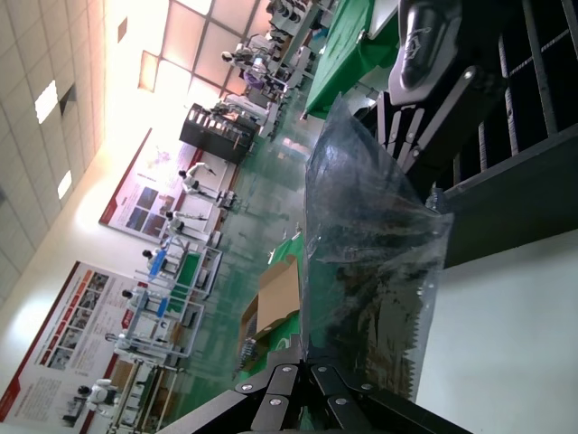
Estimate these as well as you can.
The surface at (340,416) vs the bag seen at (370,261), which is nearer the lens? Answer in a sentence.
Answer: The surface at (340,416) is nearer the lens.
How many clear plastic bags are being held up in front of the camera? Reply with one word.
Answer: One
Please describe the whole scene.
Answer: The view is tilted sideways and shows a large indoor room with a shiny green floor, a tiled ceiling and posters on the wall. Up close, a clear plastic bag with something dark in it hangs between black gripper parts. Farther back there are several white robot arms, some carts or tables, and an open cardboard box.
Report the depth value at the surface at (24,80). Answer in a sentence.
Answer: The depth is 173.6 inches.
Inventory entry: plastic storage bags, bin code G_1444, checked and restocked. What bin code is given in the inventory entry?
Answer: The bin code is G_1444.
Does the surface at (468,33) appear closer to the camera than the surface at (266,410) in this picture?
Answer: No
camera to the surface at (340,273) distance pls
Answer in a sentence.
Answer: It's roughly 7.7 inches from the lens.
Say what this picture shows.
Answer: A clear plastic bag is held near black gripper fingers in a robotics lab with a green floor, seen from a sideways camera.
